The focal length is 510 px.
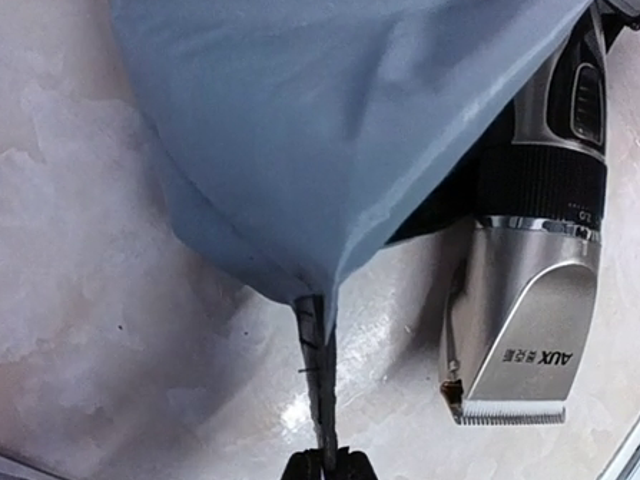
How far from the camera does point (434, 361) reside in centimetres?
15.1

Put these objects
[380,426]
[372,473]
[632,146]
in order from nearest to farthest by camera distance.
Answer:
[372,473]
[380,426]
[632,146]

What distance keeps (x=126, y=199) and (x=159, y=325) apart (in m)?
0.034

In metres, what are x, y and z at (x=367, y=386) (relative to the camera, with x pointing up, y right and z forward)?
(-0.043, 0.014, 0.144)

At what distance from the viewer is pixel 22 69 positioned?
0.387 ft

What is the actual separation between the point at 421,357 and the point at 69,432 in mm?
104

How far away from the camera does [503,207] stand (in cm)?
12.8

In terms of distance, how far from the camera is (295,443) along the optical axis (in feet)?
0.451

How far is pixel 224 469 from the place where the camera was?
13.1cm

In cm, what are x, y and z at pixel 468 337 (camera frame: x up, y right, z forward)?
(-2.6, 3.9, 12.9)

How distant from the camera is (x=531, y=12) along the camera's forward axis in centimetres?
8.6

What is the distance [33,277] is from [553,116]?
144 millimetres

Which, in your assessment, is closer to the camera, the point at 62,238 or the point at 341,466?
the point at 341,466

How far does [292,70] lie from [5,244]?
8.9cm

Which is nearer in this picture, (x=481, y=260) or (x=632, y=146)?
(x=481, y=260)

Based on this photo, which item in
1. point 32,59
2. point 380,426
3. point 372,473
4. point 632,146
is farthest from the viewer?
point 632,146

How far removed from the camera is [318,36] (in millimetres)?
89

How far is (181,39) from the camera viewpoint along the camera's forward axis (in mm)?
92

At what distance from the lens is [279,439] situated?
0.447 ft

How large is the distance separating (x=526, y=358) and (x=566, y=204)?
1.67 inches

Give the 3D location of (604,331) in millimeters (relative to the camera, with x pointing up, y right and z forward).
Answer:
(-37, 111, 174)

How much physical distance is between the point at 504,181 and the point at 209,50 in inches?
3.25
